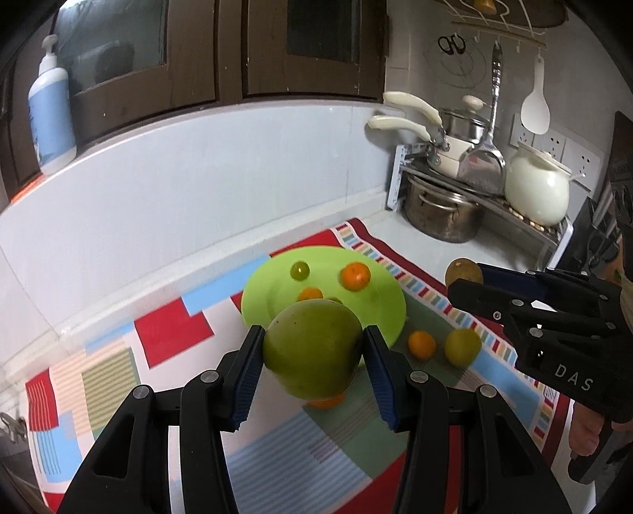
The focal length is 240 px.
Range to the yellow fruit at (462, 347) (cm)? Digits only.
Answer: 23.3
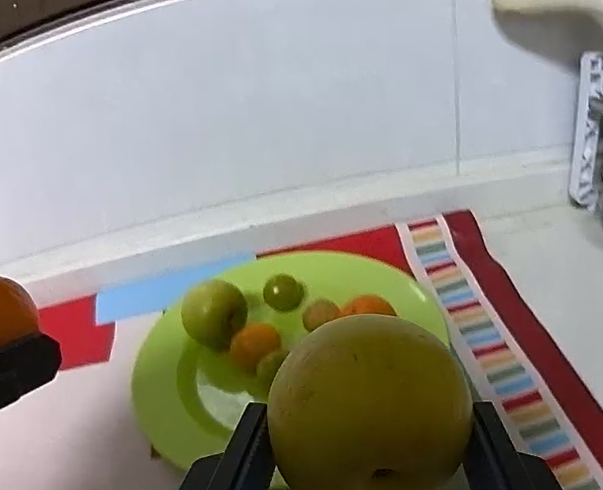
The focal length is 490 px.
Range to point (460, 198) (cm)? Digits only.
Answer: 44.2
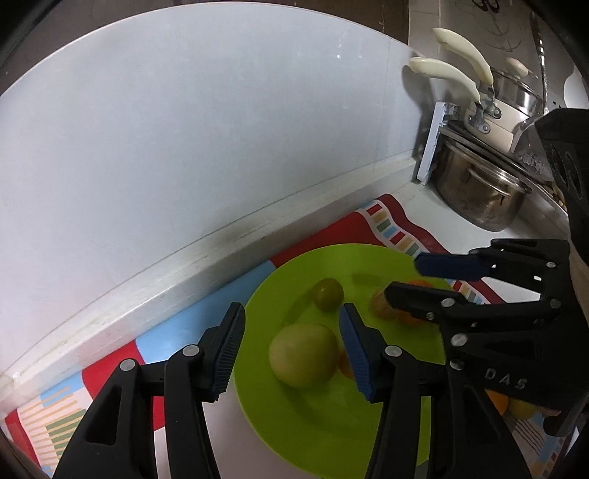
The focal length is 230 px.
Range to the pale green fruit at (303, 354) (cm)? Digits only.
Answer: 13.3
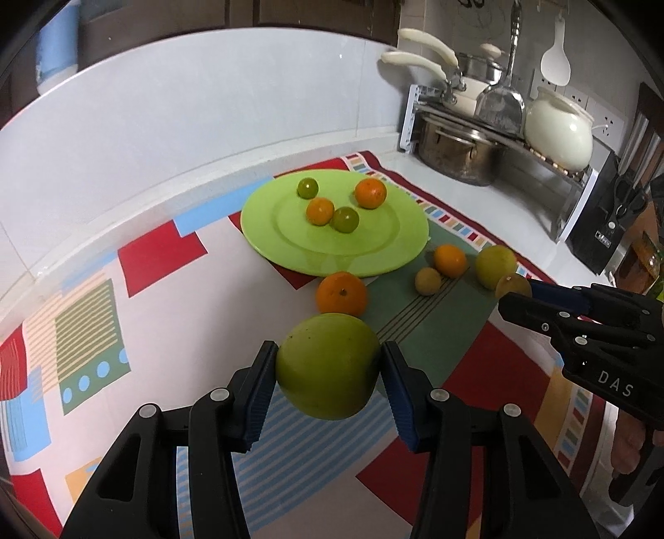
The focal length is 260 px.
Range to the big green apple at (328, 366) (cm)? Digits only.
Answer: 9.0
